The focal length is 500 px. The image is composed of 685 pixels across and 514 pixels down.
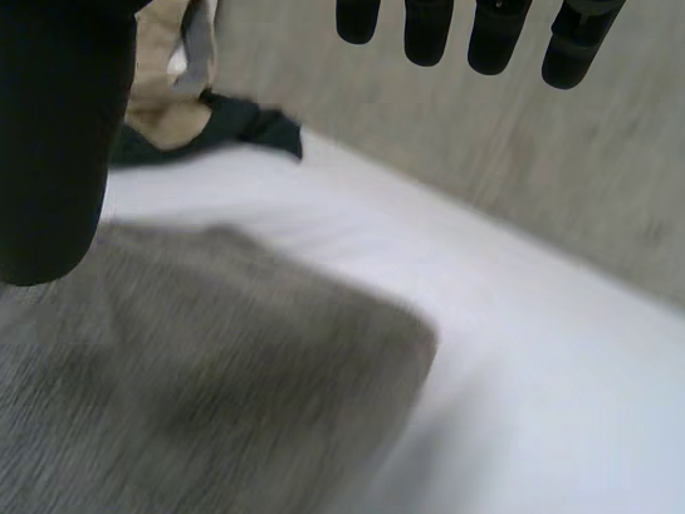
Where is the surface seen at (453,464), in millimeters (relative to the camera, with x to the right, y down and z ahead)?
(55, 104, 251)

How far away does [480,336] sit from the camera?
1.229 feet

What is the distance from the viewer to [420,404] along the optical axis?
0.933 feet

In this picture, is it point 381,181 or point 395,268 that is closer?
point 395,268

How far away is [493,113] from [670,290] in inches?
11.81

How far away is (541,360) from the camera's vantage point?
37.0 centimetres

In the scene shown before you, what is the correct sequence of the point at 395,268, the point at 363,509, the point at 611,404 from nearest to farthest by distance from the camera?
1. the point at 363,509
2. the point at 611,404
3. the point at 395,268

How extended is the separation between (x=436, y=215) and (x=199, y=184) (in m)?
0.298

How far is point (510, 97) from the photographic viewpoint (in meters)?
0.632

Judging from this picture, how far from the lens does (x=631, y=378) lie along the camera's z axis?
39.1cm

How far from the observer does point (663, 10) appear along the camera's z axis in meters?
0.524

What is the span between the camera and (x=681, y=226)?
1.827 ft

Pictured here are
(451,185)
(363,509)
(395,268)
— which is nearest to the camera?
(363,509)

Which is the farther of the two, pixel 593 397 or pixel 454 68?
pixel 454 68

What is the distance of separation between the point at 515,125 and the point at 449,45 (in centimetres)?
14.2

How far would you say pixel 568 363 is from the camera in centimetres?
37.8

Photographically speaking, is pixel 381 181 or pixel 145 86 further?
pixel 381 181

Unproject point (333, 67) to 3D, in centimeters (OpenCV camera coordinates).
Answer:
(-1.4, -30.1, 77.3)

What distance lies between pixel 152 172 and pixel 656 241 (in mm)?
557

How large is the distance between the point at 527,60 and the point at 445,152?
0.156 metres

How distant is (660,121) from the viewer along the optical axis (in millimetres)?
547

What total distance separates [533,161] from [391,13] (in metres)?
0.295

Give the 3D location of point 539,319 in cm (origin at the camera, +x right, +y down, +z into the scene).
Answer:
(17.2, 5.4, 43.5)
